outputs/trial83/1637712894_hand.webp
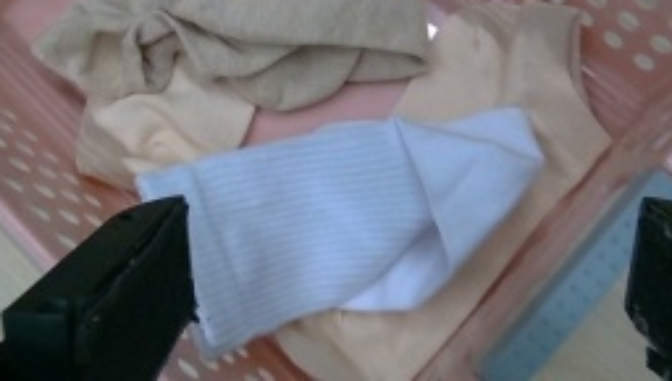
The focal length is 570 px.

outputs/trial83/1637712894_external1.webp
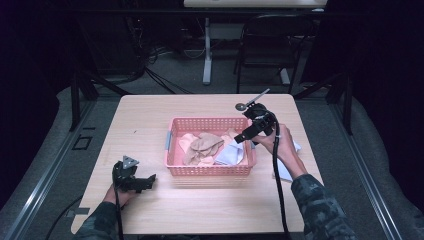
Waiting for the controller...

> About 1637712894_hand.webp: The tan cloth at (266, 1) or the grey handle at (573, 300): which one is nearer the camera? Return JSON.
{"result": "grey handle"}
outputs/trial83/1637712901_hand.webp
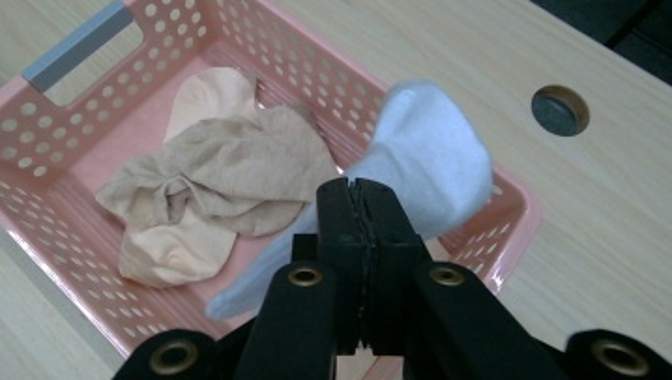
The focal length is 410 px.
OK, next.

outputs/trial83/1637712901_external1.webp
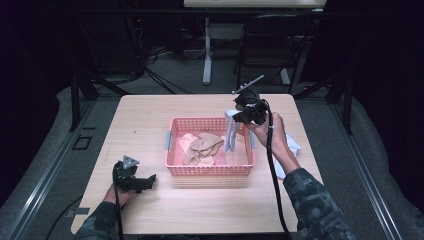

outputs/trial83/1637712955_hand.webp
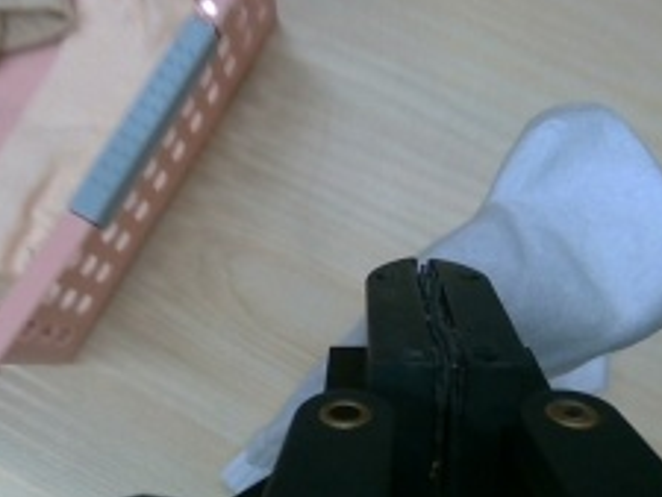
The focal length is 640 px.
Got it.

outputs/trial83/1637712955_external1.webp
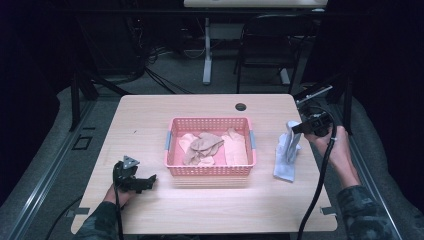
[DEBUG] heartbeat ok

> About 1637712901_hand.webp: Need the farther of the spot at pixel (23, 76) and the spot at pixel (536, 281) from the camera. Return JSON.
{"result": "spot at pixel (536, 281)"}
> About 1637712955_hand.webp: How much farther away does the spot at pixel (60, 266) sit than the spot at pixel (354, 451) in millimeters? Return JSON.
{"result_mm": 141}
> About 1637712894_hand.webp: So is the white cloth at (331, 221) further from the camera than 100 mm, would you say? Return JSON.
{"result": true}
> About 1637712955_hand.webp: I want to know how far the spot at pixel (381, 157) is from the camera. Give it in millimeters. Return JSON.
{"result_mm": 299}
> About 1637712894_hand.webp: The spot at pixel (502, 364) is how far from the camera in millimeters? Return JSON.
{"result_mm": 154}
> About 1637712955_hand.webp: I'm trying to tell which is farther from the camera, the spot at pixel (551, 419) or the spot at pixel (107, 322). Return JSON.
{"result": "spot at pixel (107, 322)"}
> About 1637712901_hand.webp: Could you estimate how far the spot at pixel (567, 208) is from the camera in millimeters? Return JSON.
{"result_mm": 326}
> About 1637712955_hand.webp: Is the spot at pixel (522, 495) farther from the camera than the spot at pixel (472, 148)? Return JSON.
{"result": false}
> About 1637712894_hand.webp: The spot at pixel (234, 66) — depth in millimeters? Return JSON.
{"result_mm": 249}
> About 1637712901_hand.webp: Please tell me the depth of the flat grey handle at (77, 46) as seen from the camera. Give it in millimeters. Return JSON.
{"result_mm": 251}
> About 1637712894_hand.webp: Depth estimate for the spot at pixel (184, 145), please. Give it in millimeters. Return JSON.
{"result_mm": 262}
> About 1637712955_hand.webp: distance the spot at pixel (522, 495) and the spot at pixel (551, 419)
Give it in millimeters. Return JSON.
{"result_mm": 10}
